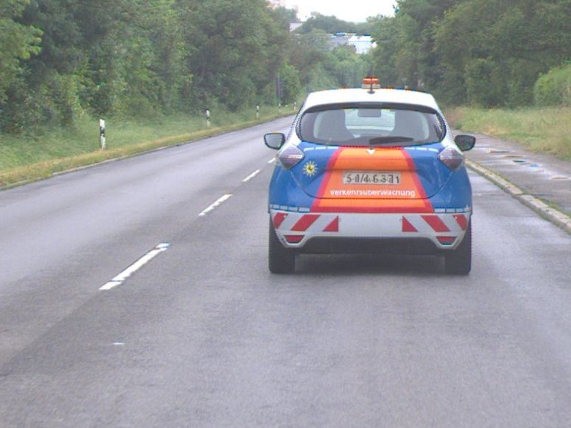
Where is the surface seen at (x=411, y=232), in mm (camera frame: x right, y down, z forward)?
(991, 148, 19781)

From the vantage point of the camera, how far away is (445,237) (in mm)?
19782

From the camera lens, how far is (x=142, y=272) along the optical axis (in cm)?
2073

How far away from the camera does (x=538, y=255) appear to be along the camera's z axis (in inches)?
922

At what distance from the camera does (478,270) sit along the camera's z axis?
1990 cm

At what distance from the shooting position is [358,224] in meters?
19.6

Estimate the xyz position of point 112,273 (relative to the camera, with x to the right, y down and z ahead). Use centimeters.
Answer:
(-143, 49, 2081)

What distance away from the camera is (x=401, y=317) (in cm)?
1685

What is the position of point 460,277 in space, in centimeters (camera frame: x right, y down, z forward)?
(140, 50, 2003)

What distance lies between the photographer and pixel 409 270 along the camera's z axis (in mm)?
20904

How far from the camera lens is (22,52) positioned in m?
63.3

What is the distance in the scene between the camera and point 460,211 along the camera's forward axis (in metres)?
19.8
